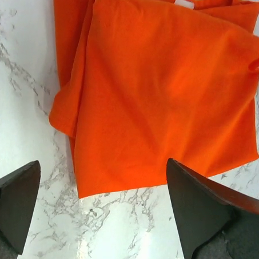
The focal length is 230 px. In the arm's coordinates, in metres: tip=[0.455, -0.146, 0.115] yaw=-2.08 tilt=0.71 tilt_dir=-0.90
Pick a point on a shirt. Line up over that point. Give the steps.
Shirt: at (165, 97)
Spot straight below the gripper: (79, 140)
Gap right in the picture ~ 0.083 m
Gap up in the picture ~ 0.040 m
Picture right, in the arm's axes = (cos(yaw), sin(yaw)) = (cos(-2.08), sin(-2.08)) = (-0.487, -0.873)
Picture up, in the arm's axes = (-sin(yaw), cos(yaw)) = (0.873, -0.487)
Move = gap right * picture right + gap up * picture up = 0.083 * (-0.487, -0.873) + 0.040 * (0.873, -0.487) = (-0.006, -0.092) m
Target = tip + move = (0.455, -0.146) + (-0.006, -0.092) = (0.449, -0.238) m
Length of the move = sqrt((-0.006)**2 + (-0.092)**2) = 0.092 m
Lined up before moving (within 0.02 m)? 0.092 >= 0.02, so no
